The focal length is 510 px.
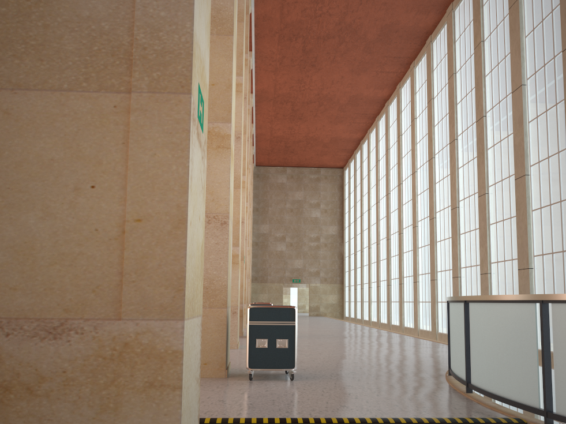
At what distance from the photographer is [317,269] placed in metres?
58.5

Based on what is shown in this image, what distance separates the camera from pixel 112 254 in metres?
4.53

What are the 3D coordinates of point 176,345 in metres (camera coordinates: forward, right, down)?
(4.39, -0.93, 1.17)

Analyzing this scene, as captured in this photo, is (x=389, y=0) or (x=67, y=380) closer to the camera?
(x=67, y=380)

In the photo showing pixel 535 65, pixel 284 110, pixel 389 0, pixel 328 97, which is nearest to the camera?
pixel 535 65

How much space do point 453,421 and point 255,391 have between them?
12.0 ft

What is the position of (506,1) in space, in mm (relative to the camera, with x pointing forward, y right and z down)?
(21717, 9242, -8661)

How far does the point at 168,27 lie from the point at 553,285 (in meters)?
16.6

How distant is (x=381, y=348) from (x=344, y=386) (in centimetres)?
882

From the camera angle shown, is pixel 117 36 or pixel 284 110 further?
pixel 284 110

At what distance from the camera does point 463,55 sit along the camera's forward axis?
26061mm

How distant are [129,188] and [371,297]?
4141 centimetres

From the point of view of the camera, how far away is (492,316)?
8119 mm

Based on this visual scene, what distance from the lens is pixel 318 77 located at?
36.6m

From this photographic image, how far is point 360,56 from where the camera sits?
3351 centimetres

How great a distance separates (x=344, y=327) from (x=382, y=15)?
1881 cm

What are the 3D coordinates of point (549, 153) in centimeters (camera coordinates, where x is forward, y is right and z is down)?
(1793, 928, -204)

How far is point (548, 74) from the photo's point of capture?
18.3 m

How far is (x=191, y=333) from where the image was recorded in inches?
193

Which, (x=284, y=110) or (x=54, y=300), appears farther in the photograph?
(x=284, y=110)

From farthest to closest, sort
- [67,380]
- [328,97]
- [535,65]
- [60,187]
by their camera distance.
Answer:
[328,97] > [535,65] > [60,187] > [67,380]

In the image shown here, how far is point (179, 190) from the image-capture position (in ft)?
15.2

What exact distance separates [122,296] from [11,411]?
131 cm
